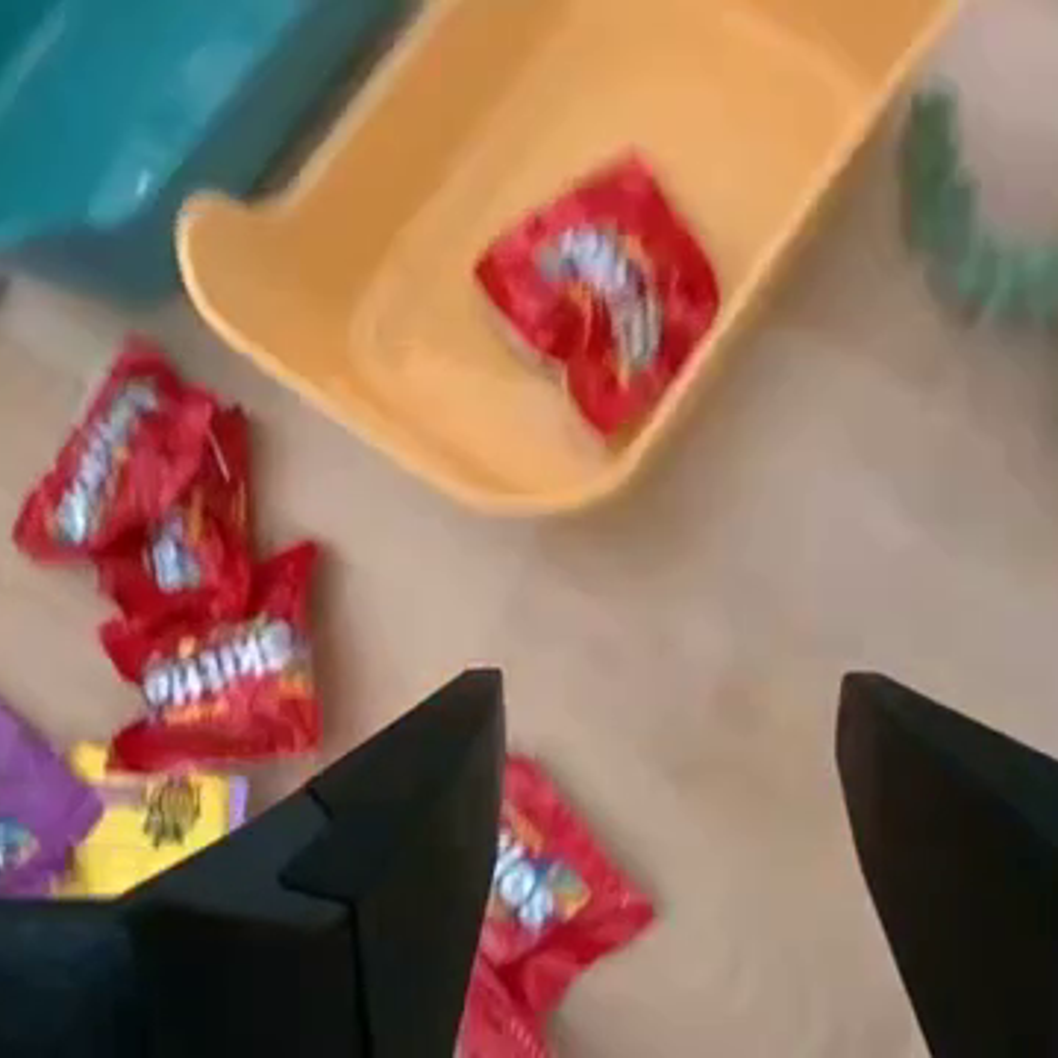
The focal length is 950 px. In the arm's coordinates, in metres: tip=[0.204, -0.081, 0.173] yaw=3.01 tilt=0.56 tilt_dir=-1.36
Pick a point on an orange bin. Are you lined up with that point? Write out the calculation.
Orange bin: pixel (521, 177)
Where the gripper would land: (739, 698)
Offset right in the picture ~ -0.069 m
Offset up in the picture ~ 0.173 m
Picture right, in the arm's axes = (cos(yaw), sin(yaw)) = (cos(3.01), sin(3.01)) = (-0.991, 0.131)
Picture up, in the arm's axes = (-sin(yaw), cos(yaw)) = (-0.131, -0.991)
Move = offset right * picture right + offset up * picture up = -0.069 * (-0.991, 0.131) + 0.173 * (-0.131, -0.991) = (0.046, -0.180) m
Target = tip + move = (0.204, -0.081) + (0.046, -0.180) = (0.250, -0.261) m
Length of the move = sqrt(0.046**2 + (-0.180)**2) = 0.186 m
Lined up (within 0.02 m)? 0.186 >= 0.02, so no
